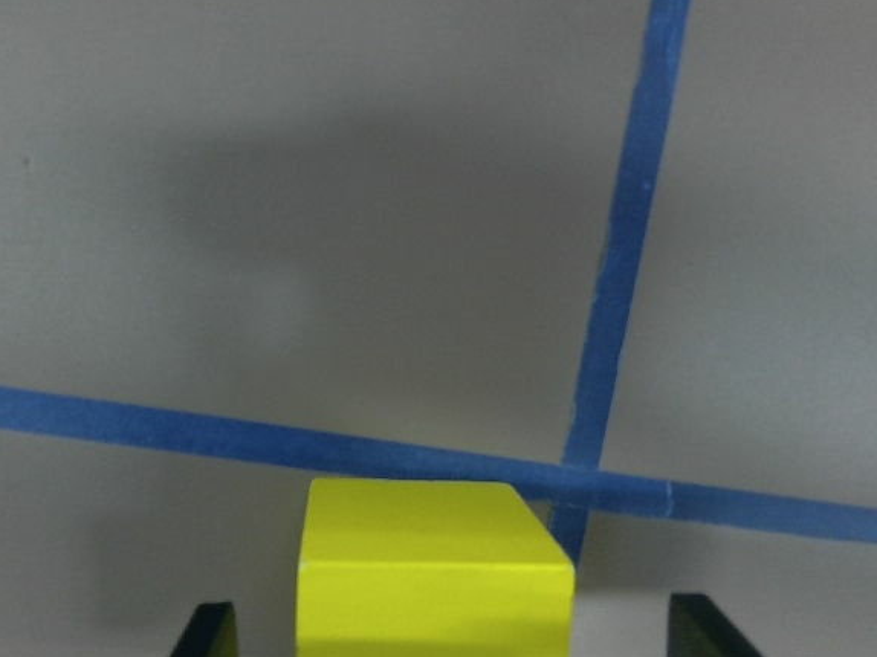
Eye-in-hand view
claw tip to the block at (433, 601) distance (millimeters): 41
